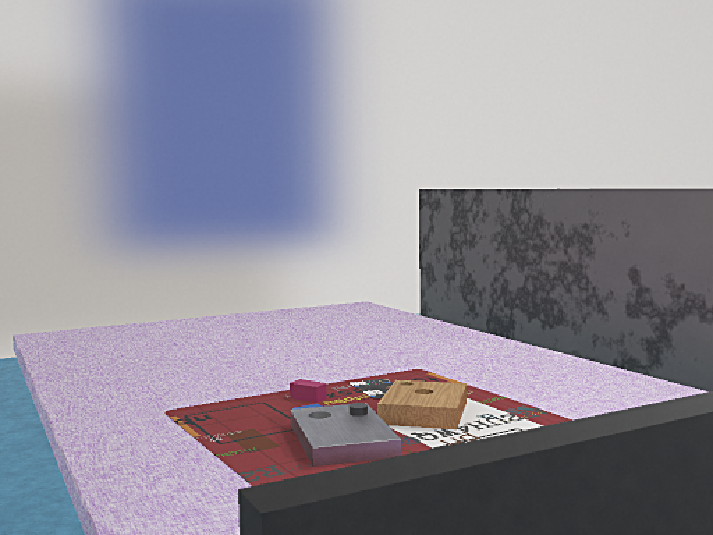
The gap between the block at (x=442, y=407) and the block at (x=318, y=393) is 84 millimeters.
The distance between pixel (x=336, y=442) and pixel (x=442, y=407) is 147 millimeters.
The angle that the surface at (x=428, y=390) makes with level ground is 3°.
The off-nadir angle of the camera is 84°.
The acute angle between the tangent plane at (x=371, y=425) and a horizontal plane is 0°.
